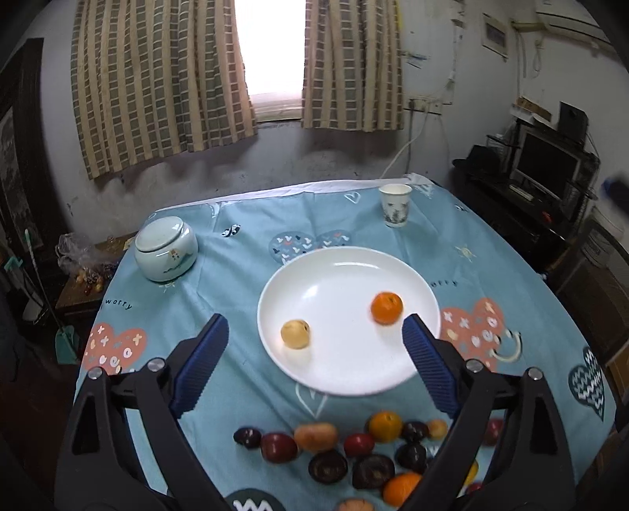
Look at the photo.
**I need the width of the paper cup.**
Just about 2.3 in.

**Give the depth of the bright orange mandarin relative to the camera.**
I'd say 12.0 in.

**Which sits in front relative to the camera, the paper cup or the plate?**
The plate, I think.

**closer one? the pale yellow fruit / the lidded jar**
It looks like the pale yellow fruit is nearer.

